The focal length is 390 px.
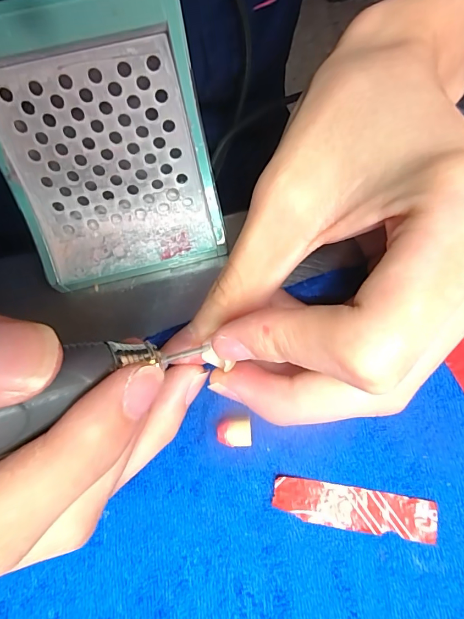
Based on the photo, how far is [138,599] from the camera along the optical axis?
0.451ft

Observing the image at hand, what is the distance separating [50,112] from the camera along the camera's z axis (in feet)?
0.441

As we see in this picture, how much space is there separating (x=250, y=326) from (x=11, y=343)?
0.053m

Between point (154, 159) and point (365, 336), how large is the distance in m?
0.109

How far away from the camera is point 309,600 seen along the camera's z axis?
0.448 feet

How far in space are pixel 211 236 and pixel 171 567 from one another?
0.124m

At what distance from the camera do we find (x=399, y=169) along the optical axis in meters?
0.101

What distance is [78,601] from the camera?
13.8 cm

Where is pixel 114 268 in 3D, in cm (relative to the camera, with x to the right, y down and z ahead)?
(-4.8, -1.7, 16.0)

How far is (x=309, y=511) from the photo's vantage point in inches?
5.57

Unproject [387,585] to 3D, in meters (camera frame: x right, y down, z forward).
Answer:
(0.054, 0.096, 0.137)

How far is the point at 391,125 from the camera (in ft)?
0.351

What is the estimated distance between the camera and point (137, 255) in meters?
0.161

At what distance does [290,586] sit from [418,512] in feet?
0.173

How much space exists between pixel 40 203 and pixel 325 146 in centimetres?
10.8

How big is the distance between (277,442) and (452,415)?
67 millimetres

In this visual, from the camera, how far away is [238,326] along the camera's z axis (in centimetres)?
10.3

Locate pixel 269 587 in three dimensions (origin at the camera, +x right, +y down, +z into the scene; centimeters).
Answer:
(1.3, 9.8, 13.8)
